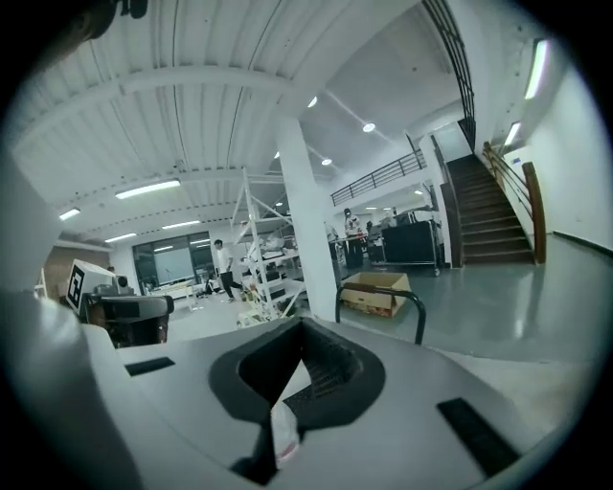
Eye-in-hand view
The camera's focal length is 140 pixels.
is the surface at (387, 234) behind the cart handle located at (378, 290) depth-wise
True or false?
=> True.
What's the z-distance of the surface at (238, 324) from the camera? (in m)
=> About 1.59 m.
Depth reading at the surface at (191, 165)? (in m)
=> About 1.97 m.
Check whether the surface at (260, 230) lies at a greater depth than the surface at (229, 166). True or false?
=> False.
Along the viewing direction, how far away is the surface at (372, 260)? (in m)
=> About 3.24 m.
